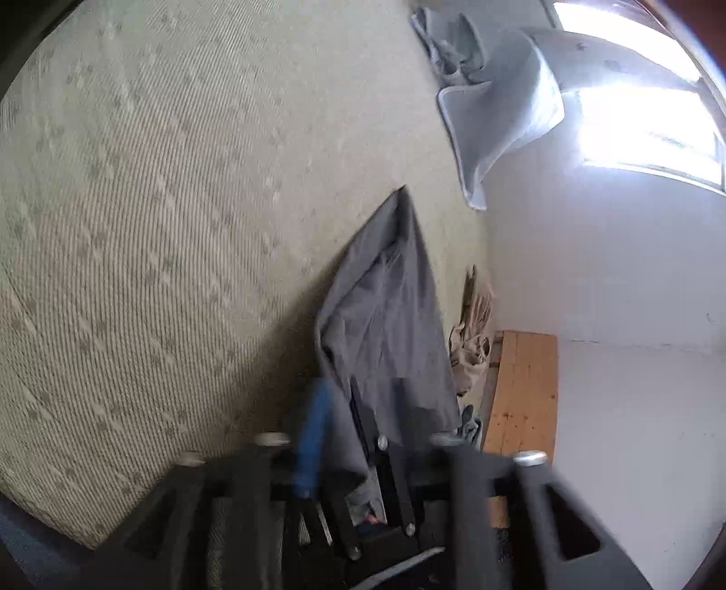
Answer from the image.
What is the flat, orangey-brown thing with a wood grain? A wooden board or panel
please estimate depth for pixel (521, 257)
In millimeters, please. Just the number. 1280
Need the camera-distance difference: pixel (331, 225) minus the patterned beige mattress at (159, 226). In millimeters, please. Just the number. 95
Distance, the patterned beige mattress at (159, 226) to pixel (521, 257)? In millimeters, please. Just the number. 1545
Pixel (231, 387) and pixel (547, 267): which one is nearer to the camera? pixel (231, 387)
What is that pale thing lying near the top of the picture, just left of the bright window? A light grey cloth
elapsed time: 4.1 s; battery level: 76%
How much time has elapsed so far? 4.1 s
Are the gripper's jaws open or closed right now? I can't tell for sure
